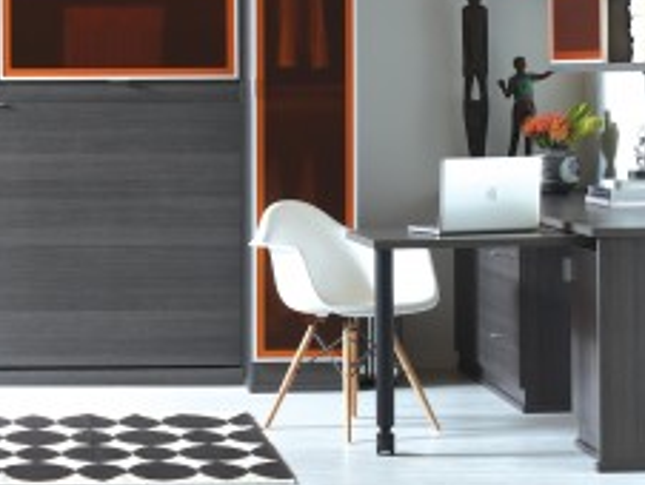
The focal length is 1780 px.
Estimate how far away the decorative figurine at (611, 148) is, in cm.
700.0
